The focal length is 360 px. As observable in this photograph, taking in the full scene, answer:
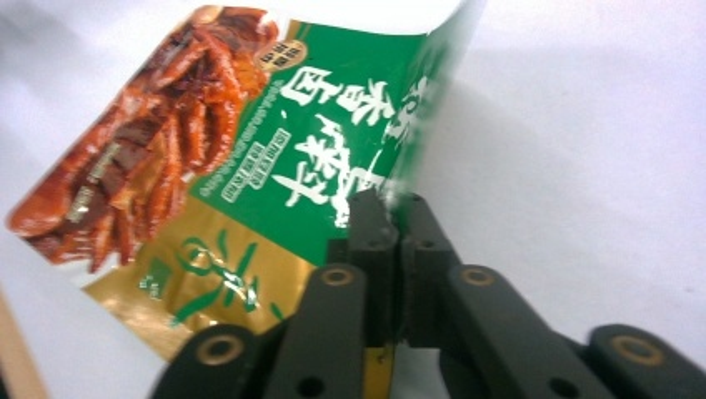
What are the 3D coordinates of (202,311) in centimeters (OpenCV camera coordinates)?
(-5.6, 4.2, 13.5)

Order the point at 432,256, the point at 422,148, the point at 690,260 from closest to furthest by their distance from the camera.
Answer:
the point at 432,256, the point at 690,260, the point at 422,148

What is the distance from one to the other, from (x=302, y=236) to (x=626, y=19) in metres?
0.151

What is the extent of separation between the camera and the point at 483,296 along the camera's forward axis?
2.56 inches

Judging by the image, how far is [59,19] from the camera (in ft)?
0.885

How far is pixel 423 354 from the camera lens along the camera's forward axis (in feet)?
0.376

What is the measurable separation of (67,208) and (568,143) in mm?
223

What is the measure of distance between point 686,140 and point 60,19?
37.9cm

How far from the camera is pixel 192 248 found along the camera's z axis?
5.65 inches

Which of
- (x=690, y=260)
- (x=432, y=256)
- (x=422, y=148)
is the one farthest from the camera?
(x=422, y=148)

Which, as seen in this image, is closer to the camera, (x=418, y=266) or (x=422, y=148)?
(x=418, y=266)

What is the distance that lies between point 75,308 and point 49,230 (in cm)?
4.4

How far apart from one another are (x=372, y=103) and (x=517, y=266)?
80 millimetres

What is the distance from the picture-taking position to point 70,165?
188 mm

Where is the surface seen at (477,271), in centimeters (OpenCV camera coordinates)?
(2.5, 1.4, 7.3)

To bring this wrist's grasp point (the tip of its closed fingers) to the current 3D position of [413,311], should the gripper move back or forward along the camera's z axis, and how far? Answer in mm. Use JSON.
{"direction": "back", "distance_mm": 33}

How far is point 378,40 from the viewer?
159 millimetres

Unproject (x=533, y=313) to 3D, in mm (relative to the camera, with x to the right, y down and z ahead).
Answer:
(31, 19, 60)

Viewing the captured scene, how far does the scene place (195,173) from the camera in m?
0.155

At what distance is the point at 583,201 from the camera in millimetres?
118

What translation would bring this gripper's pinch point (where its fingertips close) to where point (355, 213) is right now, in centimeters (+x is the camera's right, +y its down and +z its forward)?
(-0.8, -0.5, -1.7)

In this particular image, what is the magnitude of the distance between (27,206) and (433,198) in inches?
7.98

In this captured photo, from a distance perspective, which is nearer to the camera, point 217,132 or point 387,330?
point 387,330

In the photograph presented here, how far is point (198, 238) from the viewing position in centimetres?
14.4

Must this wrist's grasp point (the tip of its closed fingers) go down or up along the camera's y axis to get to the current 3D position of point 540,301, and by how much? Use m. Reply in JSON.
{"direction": "down", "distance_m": 0.023}

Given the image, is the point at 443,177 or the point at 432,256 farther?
the point at 443,177

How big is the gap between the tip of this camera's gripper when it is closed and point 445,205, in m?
0.032
